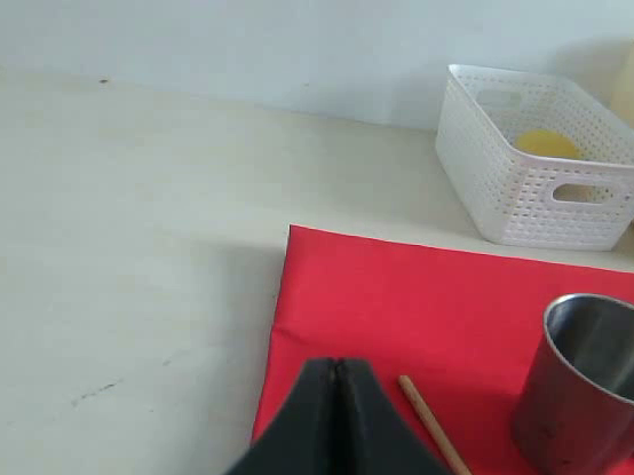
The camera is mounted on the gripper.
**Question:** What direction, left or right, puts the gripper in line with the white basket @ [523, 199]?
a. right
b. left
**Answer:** a

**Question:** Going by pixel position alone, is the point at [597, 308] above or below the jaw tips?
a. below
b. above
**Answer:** b

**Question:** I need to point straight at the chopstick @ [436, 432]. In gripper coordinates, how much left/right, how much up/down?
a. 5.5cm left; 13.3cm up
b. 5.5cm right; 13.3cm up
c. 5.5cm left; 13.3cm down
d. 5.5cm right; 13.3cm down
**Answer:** d

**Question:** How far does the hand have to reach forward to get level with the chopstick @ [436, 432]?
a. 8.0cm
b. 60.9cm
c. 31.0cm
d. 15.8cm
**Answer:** d

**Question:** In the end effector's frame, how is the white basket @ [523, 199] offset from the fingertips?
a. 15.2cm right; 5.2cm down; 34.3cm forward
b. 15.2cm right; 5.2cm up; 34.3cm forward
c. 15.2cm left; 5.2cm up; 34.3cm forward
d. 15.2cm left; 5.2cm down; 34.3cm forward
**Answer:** a

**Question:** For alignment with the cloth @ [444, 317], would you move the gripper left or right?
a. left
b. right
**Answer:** b

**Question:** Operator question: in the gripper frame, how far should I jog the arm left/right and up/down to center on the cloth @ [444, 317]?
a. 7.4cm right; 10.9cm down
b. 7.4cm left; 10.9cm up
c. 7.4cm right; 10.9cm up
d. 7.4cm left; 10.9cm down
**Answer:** a

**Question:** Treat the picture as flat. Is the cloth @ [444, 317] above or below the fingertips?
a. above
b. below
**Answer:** a

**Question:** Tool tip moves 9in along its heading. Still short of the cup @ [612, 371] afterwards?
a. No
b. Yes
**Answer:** a

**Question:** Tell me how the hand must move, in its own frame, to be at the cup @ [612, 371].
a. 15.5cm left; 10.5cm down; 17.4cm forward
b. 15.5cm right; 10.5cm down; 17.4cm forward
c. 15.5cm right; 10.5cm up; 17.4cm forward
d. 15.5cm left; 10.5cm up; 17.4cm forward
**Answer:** b

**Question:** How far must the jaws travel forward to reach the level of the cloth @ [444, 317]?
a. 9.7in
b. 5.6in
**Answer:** a

